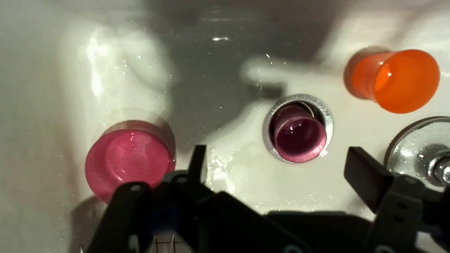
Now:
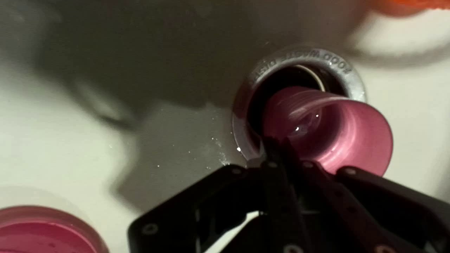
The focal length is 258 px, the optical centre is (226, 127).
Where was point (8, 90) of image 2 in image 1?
[173, 68]
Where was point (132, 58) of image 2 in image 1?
[232, 73]
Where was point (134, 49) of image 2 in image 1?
[234, 70]
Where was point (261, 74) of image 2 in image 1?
[286, 101]
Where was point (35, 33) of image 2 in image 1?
[197, 49]
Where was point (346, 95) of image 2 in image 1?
[324, 126]
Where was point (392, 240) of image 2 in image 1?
on the gripper
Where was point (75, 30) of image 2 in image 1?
[214, 53]
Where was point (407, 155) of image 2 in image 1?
hidden
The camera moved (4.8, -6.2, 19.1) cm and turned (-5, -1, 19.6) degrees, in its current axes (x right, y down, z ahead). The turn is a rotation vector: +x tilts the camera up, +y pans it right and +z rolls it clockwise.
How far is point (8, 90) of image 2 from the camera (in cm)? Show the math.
Same point in image 1: (173, 68)
Lens distortion: small
With the camera's turn undone = (173, 68) rotated by (5, 1, -19.6) degrees = (156, 66)
Parallax in x = 156 - 8 = 148 px
Pixels from centre = 156 - 226 = -70 px
Depth = (focal length * move right - pixels from centre * move ahead) / parallax = (258 * 4.8 - (-70) * 19.1) / 148 = (1238.4 - (-1337)) / 148 = 2575.4 / 148 = 17.4 cm
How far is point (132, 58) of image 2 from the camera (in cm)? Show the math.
Same point in image 1: (232, 73)
Lens distortion: small
With the camera's turn undone = (232, 73) rotated by (5, 1, -19.6) degrees = (214, 50)
Parallax in x = 214 - 132 = 82 px
Pixels from centre = 214 - 226 = -12 px
Depth = (focal length * move right - pixels from centre * move ahead) / parallax = (258 * 4.8 - (-12) * 19.1) / 82 = (1238.4 - (-229.2)) / 82 = 1467.6 / 82 = 17.9 cm
